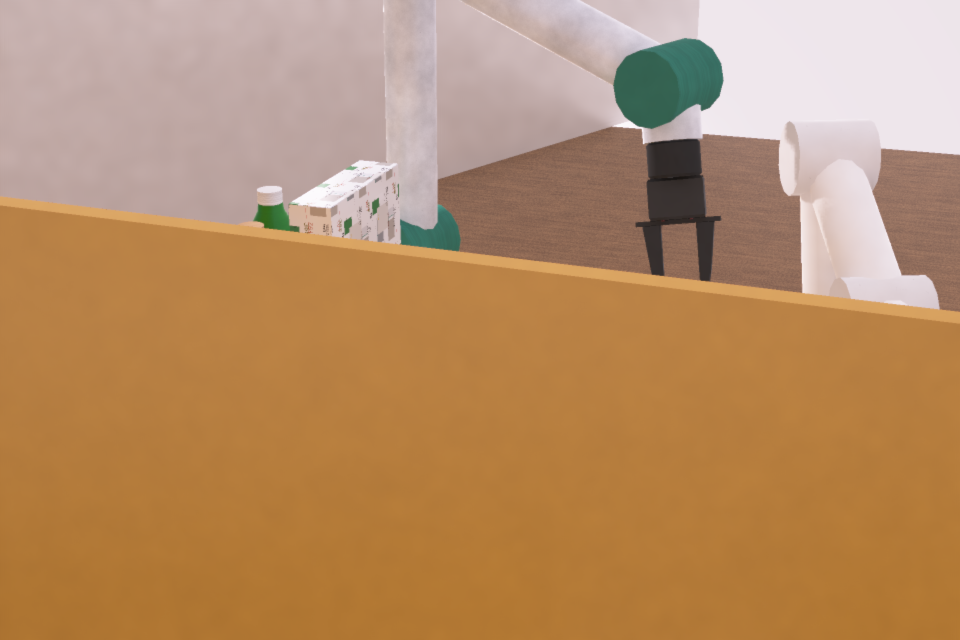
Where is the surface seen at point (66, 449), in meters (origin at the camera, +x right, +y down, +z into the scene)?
(-0.352, 0.110, 1.100)

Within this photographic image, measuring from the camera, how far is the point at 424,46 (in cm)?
169.4

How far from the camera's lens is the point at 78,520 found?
1.127m

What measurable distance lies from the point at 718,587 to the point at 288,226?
820 millimetres

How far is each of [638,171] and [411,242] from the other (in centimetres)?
373.9

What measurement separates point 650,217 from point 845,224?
0.235 m

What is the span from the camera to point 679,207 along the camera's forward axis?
1542mm

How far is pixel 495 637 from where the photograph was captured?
39.58 inches

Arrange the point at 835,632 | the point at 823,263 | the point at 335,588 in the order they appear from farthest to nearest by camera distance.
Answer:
the point at 823,263, the point at 335,588, the point at 835,632

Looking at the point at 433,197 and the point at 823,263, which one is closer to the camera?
the point at 823,263

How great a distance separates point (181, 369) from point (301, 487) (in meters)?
0.133

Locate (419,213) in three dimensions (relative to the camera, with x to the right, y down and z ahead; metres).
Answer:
(-0.083, -0.147, 1.780)

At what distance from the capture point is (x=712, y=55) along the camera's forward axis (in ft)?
5.068

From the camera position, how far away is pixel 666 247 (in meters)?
4.505

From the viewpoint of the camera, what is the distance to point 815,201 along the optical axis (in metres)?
1.471

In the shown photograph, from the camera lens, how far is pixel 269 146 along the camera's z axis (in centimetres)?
461.9

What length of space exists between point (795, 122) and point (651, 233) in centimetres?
21.1

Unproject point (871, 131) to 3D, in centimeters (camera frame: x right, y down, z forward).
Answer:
(44.6, -21.5, 147.2)

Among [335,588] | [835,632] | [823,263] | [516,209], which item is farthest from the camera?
[516,209]

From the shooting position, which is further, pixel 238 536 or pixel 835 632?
pixel 238 536

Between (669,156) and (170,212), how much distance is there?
3.129 metres

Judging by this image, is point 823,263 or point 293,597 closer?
point 293,597

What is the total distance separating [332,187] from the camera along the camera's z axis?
1.508 m
